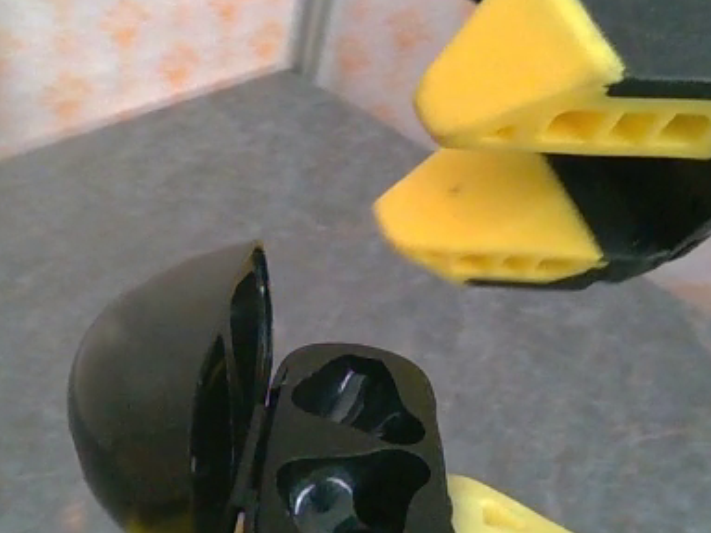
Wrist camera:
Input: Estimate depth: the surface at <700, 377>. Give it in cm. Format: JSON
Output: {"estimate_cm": 64.5}
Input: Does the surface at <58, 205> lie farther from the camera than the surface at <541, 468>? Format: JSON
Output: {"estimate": true}
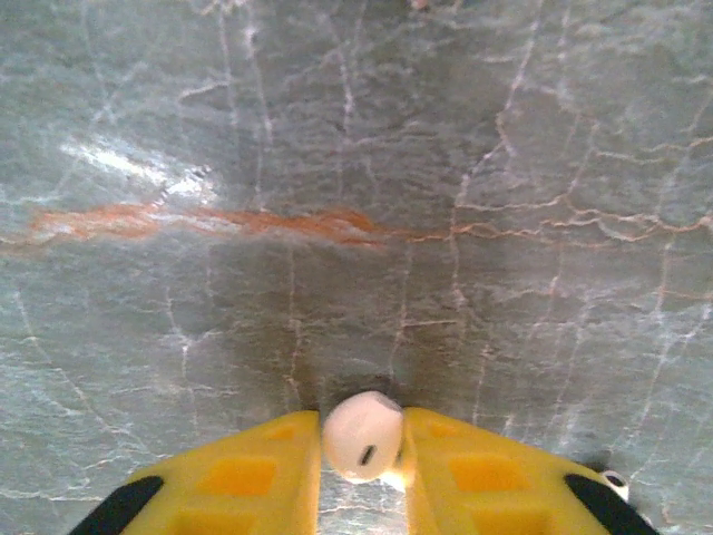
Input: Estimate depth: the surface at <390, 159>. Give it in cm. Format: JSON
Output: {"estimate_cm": 6.0}
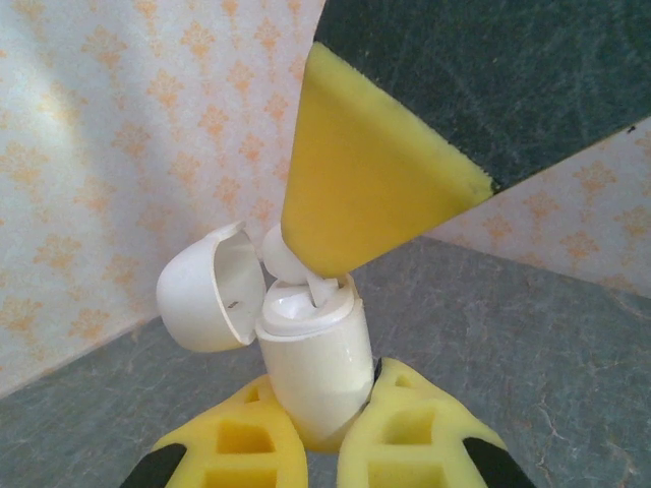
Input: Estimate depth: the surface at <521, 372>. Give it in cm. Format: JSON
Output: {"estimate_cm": 49.6}
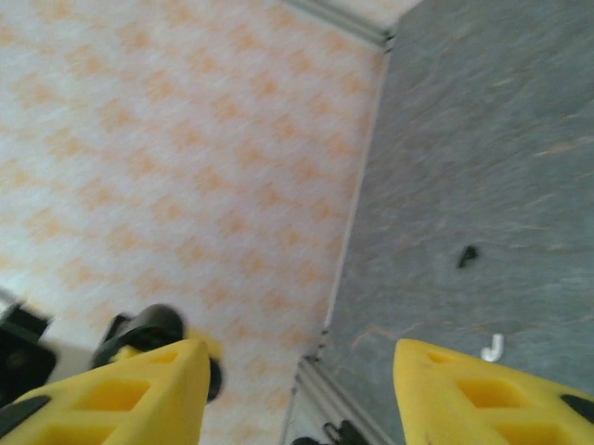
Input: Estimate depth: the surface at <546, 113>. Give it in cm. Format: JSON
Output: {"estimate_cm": 38.6}
